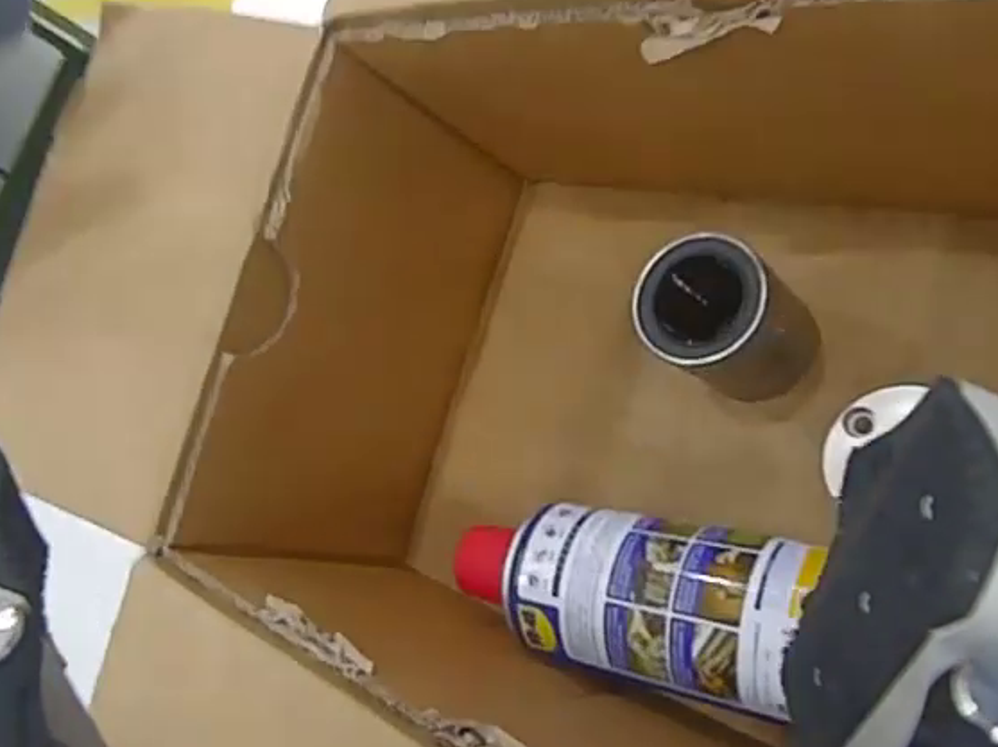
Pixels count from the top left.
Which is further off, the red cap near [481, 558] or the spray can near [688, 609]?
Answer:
the red cap
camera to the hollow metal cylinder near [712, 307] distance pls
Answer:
about 332 mm
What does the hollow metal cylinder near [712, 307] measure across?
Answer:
about 48 mm
